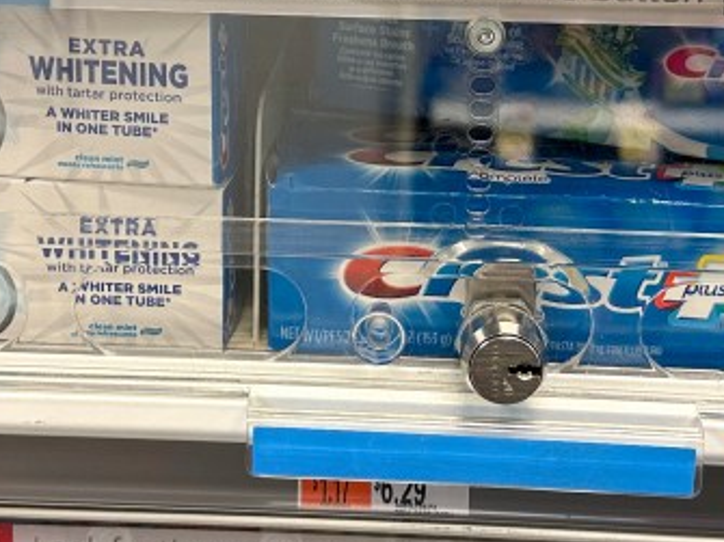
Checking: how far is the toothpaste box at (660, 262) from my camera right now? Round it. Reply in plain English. It's about 43 cm away.
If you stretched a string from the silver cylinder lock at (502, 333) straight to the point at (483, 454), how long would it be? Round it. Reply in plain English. They're about 3 cm apart.
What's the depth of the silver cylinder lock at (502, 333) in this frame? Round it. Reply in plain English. Estimated at 40 cm.
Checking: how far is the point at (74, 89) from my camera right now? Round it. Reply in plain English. The camera is 43 cm from the point at (74, 89).
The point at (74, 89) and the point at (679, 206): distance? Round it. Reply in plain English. Somewhere around 16 cm.
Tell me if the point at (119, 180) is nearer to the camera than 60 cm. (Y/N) Y.
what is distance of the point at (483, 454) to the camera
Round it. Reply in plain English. 40 cm or so.
